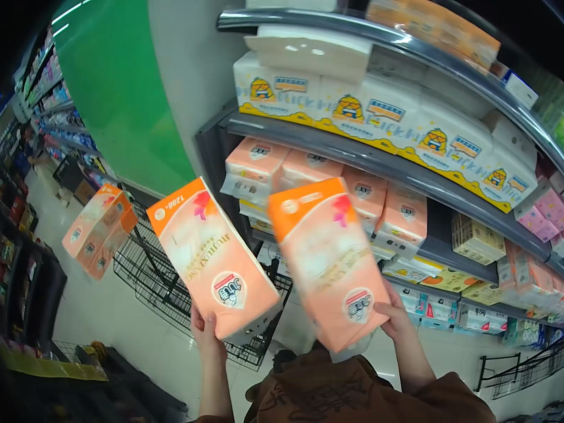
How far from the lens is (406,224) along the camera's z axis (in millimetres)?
592

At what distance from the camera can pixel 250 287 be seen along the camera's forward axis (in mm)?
392

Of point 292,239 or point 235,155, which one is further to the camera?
point 235,155

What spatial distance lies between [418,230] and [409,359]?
40.6cm

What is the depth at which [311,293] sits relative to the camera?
1.173 ft

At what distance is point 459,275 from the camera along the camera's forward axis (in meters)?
0.751

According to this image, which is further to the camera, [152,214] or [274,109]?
[274,109]

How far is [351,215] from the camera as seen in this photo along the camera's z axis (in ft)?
1.323

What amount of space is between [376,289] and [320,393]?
0.236m

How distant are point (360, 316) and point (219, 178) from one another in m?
0.593

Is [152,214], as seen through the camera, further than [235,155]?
No

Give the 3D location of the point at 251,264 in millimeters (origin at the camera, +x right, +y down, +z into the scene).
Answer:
(-60, 102, 410)

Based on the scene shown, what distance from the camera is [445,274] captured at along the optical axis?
2.527 ft

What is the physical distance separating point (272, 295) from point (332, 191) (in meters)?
0.233

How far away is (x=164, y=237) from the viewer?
39.7 cm

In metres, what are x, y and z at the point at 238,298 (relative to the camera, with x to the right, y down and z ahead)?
(-0.086, 0.162, 0.379)

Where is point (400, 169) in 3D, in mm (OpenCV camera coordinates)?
(287, -108, 470)

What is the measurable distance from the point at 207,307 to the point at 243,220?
676 mm

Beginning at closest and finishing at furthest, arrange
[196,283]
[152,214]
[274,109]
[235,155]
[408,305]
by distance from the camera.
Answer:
[196,283], [152,214], [274,109], [235,155], [408,305]

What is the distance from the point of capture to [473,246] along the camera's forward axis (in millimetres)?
567

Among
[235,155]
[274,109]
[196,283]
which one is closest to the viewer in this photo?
[196,283]

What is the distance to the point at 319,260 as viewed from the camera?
0.369 m

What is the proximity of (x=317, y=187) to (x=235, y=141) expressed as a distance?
0.340 metres
